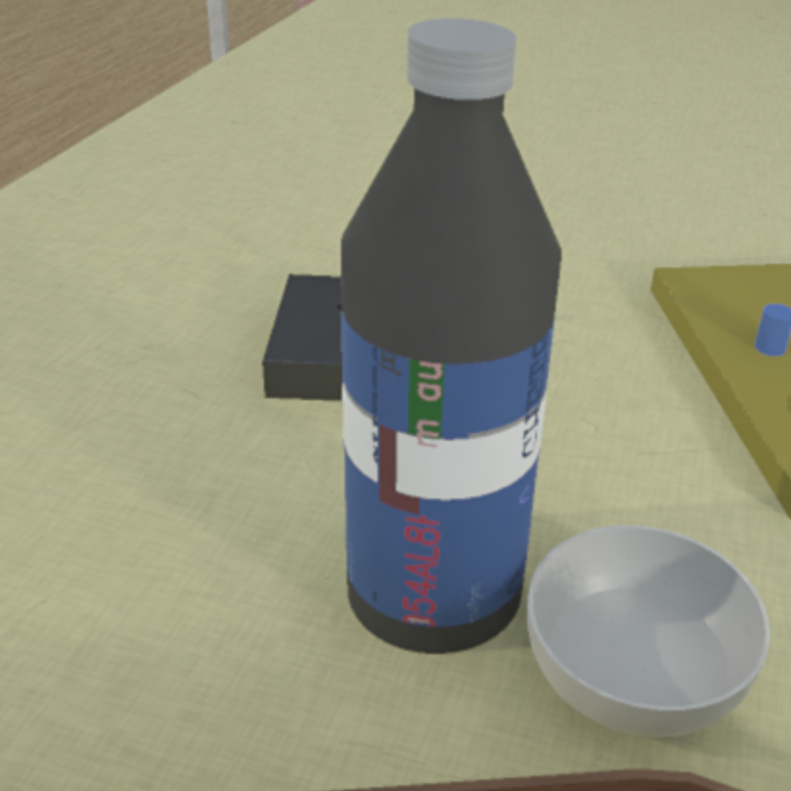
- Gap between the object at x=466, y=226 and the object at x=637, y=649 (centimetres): 0.7
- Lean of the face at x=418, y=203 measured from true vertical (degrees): 27
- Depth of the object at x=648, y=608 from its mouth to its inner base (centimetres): 2.4
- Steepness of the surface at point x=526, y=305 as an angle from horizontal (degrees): 90
